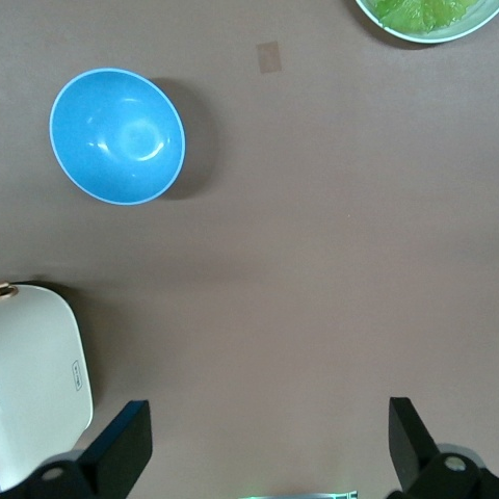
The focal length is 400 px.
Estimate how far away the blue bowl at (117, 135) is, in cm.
41.9
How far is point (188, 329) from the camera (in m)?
0.540
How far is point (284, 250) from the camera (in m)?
0.508
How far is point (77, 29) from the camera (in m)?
0.421
